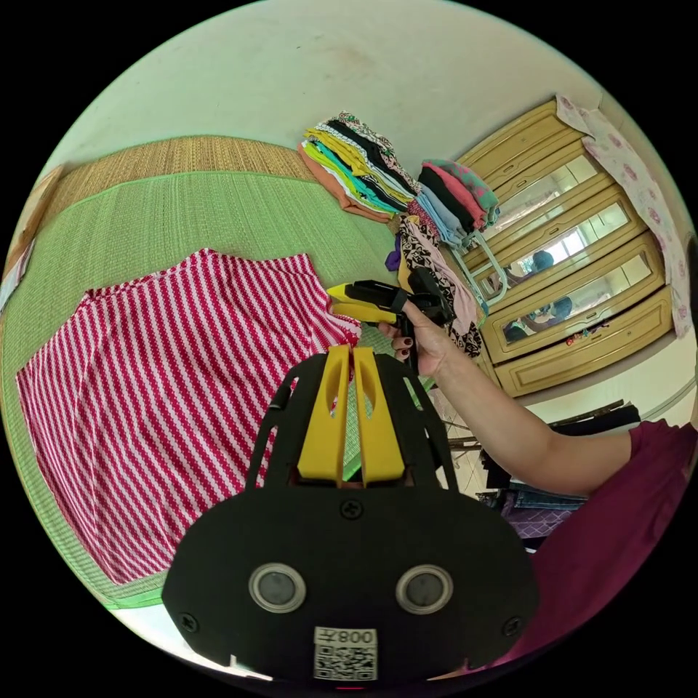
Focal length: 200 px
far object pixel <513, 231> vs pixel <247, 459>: pixel <513, 231>
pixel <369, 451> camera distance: 7 cm
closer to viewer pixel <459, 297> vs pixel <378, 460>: pixel <378, 460>
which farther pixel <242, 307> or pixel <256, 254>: pixel <256, 254>
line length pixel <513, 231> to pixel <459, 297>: 126 cm
